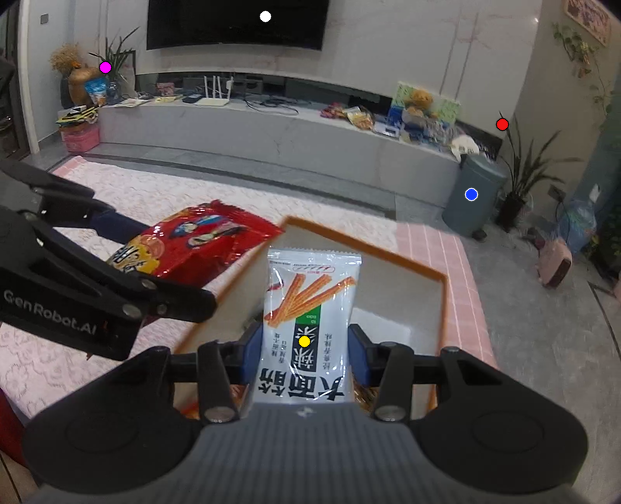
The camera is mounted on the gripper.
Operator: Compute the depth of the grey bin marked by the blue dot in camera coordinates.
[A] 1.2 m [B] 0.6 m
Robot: [A] 1.2 m
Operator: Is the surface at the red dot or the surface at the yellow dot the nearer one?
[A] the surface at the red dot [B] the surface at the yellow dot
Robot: [B] the surface at the yellow dot
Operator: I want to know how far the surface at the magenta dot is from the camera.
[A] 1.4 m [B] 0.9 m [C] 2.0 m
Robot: [A] 1.4 m
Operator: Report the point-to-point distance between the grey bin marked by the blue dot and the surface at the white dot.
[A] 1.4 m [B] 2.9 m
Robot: [A] 1.4 m
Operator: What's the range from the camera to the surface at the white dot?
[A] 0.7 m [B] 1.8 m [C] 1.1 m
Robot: [C] 1.1 m
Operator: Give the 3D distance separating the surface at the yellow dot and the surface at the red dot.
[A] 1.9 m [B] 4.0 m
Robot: [A] 1.9 m
